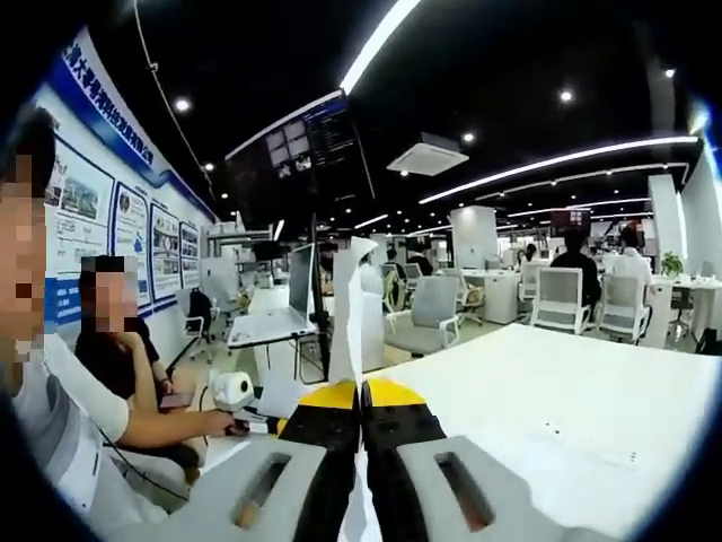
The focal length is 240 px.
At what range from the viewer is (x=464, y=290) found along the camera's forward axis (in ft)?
10.825

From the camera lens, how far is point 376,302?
7.394 ft

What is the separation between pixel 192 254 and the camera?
3291 millimetres

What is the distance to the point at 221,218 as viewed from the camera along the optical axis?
17.149 feet

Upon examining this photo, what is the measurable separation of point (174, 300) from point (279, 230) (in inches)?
108.65

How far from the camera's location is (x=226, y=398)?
1.077 feet

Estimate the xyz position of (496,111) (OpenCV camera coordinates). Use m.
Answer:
(1.793, -2.158, 2.206)

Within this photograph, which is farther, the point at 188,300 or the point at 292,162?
the point at 188,300

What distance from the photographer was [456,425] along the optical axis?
0.376m

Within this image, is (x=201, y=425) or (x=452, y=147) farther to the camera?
(x=452, y=147)

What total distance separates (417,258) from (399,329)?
7.817ft

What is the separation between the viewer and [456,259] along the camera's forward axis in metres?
5.470

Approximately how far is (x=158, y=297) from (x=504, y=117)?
4.957 meters

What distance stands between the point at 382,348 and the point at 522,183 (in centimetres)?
501.4

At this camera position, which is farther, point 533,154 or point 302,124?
point 533,154

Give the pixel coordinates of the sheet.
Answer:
[358, 305]

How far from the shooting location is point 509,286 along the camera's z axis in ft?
10.411

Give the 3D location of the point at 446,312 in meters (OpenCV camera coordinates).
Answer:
(0.753, 0.338, 2.003)
